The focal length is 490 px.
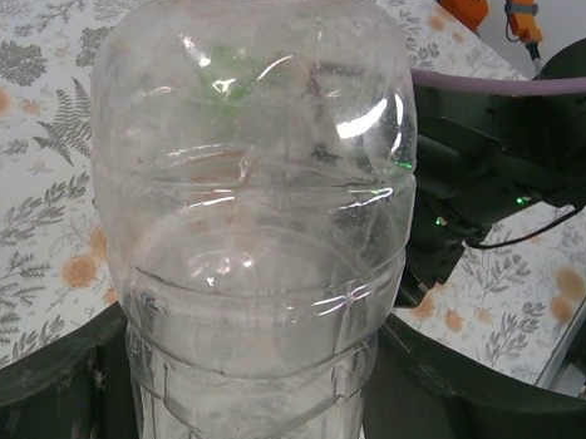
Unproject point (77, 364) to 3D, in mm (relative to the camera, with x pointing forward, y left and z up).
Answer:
(80, 37, -25)

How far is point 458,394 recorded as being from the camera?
0.076 metres

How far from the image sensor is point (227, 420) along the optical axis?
0.103m

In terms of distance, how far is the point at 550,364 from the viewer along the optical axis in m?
0.531

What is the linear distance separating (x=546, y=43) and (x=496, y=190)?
0.577 meters

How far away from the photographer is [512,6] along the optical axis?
0.786 meters

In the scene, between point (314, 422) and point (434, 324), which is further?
point (434, 324)

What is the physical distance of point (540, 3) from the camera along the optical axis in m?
0.761

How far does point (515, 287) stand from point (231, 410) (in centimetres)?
52.6

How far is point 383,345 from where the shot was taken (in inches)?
4.42

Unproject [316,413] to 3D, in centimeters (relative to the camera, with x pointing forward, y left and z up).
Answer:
(11.0, -0.5, -4.4)

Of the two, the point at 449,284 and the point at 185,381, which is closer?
the point at 185,381

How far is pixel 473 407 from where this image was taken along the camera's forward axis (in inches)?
2.71

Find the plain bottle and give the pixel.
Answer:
(251,251)

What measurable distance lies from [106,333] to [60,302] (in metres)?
0.338

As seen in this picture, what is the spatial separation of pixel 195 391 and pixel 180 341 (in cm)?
1.1

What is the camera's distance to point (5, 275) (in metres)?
0.391

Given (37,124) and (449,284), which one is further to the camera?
(449,284)
